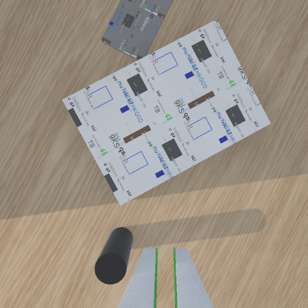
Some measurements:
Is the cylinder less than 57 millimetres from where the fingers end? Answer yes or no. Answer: no
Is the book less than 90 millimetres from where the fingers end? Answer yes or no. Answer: no
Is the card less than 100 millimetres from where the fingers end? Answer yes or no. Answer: no
